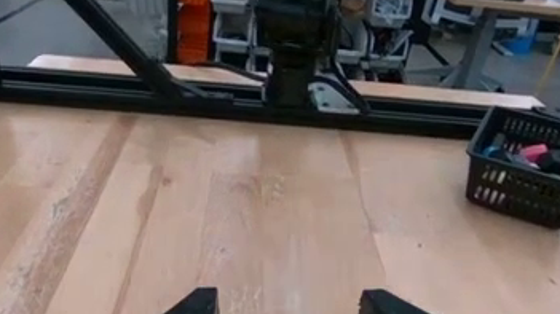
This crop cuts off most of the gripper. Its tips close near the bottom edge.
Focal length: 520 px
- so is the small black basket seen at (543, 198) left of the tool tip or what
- nope
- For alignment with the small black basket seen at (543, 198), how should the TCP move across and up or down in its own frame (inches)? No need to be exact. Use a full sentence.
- It's 10 in to the right and 3 in down in the gripper's frame.
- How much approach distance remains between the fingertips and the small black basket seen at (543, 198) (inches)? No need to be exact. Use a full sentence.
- The approach-axis offset between the TCP and the small black basket seen at (543, 198) is 13 in.
